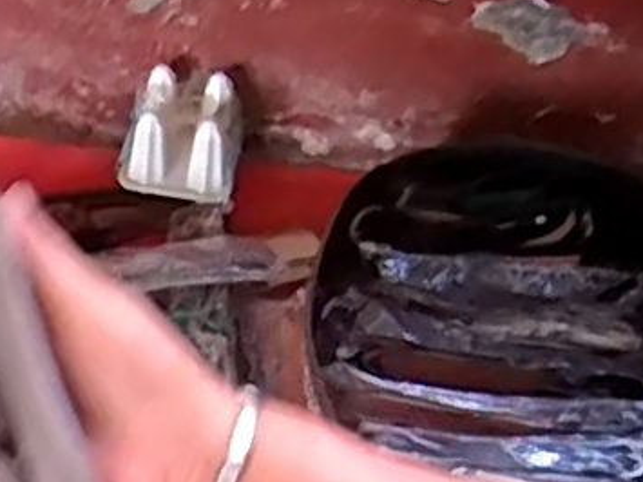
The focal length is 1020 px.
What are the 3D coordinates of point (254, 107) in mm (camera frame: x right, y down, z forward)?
(-80, -151, 1202)

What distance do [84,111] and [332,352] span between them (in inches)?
19.02

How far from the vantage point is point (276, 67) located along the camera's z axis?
3.820 feet

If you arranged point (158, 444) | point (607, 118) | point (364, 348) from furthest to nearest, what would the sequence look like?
point (607, 118) > point (364, 348) > point (158, 444)

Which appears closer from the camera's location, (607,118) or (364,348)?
(364,348)

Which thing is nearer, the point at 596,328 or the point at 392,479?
the point at 392,479

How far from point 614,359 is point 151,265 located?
1.391 feet

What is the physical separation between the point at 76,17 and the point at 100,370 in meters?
0.87

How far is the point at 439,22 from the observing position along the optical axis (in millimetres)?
1102

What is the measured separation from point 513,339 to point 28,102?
624 millimetres

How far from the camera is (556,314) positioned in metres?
0.98

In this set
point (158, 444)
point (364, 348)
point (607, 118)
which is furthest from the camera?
point (607, 118)

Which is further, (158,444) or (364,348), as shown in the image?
(364,348)

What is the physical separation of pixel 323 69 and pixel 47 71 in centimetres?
31.5

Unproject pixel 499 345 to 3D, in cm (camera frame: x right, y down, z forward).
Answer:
(15.3, 9.5, 96.4)

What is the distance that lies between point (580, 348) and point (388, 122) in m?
0.36

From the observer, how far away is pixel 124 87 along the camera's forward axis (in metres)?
1.19

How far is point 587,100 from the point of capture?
3.816ft

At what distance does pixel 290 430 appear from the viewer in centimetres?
35.2

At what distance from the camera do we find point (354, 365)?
905 millimetres

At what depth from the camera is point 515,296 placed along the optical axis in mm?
983

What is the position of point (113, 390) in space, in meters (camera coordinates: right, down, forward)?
(-0.070, 0.051, 0.340)

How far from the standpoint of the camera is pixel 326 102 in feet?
3.93
